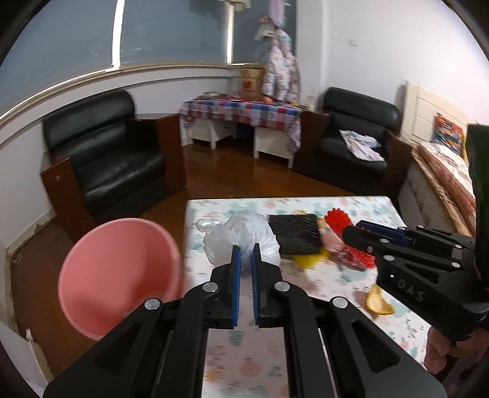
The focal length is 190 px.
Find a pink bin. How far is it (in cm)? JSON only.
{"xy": [128, 261], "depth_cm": 33.0}
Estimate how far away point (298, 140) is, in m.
1.393
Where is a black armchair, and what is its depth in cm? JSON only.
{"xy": [323, 158], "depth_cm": 134.7}
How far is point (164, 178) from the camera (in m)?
1.139
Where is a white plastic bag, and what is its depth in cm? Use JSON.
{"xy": [247, 228], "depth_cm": 12.8}
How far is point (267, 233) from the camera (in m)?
0.137
